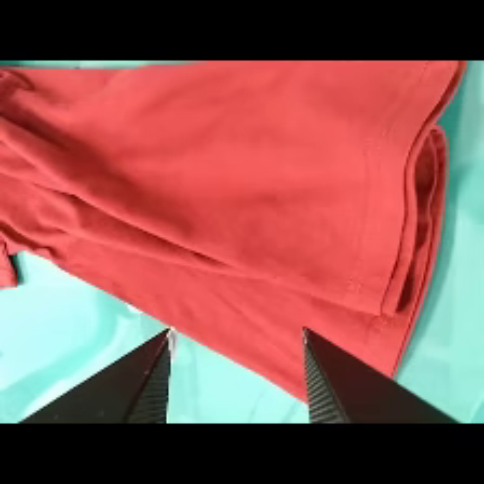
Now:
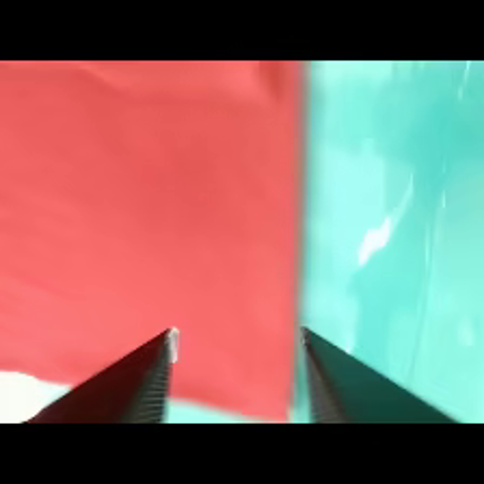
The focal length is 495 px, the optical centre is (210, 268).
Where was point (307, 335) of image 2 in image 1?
on the gripper
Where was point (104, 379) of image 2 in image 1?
on the gripper
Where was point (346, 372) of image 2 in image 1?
on the gripper
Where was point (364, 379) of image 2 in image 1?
on the gripper
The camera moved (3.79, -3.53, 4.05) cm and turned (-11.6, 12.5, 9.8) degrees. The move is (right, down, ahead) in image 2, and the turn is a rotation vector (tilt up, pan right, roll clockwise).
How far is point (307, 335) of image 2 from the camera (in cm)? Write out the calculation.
Same point in image 1: it moves with the camera, so can't triangulate
Depth: about 15.9 cm
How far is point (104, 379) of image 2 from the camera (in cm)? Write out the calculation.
Same point in image 1: it moves with the camera, so can't triangulate
Depth: about 12.7 cm
